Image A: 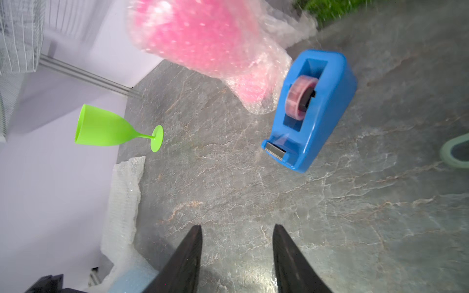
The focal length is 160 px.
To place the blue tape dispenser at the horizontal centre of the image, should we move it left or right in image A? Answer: left
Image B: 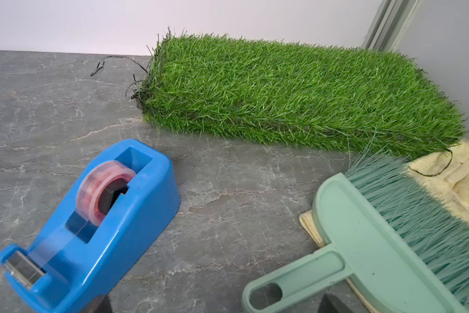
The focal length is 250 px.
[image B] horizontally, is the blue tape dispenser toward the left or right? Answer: left
